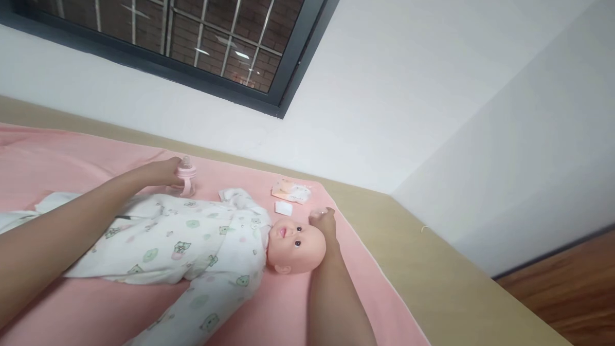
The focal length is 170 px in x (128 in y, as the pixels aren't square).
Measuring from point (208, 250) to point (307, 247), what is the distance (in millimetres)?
147

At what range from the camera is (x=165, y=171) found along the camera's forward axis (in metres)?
0.296

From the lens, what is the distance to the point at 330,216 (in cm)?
47.1

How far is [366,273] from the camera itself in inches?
15.22

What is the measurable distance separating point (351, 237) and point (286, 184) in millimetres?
290

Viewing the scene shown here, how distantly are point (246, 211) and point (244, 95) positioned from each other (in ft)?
2.084

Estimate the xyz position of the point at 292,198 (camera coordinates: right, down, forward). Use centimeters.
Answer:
(-4.8, 11.3, 55.0)

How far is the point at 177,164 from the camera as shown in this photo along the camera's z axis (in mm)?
336

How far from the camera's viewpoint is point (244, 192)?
1.524ft

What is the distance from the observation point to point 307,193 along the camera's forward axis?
0.564 meters

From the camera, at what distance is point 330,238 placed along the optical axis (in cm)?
38.9

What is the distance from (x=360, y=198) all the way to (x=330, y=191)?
0.485 ft

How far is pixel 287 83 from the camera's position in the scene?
69.2cm

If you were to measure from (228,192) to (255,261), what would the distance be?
27.4 cm

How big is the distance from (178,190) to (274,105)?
0.567 m

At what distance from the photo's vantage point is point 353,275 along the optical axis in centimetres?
37.4

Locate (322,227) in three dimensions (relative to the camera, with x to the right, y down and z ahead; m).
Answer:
(0.038, 0.184, 0.423)

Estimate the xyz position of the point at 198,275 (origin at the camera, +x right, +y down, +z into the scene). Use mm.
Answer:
(-150, 189, 223)
